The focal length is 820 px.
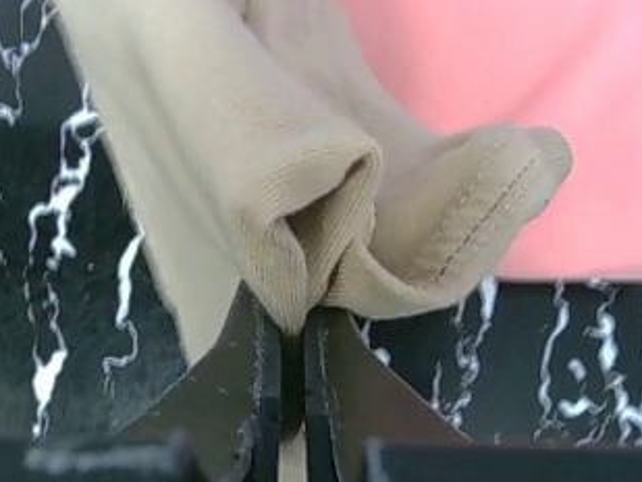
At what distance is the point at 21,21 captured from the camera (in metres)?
0.452

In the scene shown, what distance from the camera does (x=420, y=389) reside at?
1.473 ft

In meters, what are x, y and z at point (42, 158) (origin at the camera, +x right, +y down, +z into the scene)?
(-0.154, -0.045, 0.444)

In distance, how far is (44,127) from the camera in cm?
44.6

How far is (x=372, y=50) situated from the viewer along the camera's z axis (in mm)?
368

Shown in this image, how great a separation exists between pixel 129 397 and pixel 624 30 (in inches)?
12.25

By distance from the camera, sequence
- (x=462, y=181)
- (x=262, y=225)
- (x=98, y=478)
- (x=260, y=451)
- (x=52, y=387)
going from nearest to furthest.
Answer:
(x=98, y=478) < (x=260, y=451) < (x=262, y=225) < (x=462, y=181) < (x=52, y=387)

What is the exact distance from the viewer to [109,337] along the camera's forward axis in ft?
1.432

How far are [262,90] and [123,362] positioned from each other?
0.327 m

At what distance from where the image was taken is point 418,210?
148 millimetres

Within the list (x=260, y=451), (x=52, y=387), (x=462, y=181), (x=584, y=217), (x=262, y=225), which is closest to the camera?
(x=260, y=451)

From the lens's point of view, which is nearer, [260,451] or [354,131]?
[260,451]

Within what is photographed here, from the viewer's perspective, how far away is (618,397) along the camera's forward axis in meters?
0.458

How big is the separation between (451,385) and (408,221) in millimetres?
318

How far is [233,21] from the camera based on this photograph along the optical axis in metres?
0.145

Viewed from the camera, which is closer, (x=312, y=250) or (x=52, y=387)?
(x=312, y=250)

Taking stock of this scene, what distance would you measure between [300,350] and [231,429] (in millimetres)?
30

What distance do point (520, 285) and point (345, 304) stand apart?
0.344m

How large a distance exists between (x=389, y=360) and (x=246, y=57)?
328 mm

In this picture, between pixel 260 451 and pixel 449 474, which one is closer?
pixel 449 474

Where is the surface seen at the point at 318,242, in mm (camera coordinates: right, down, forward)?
(0, 0, 131)

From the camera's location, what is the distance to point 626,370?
0.460 meters

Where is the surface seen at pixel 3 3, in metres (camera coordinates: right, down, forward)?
(-0.182, -0.136, 0.452)
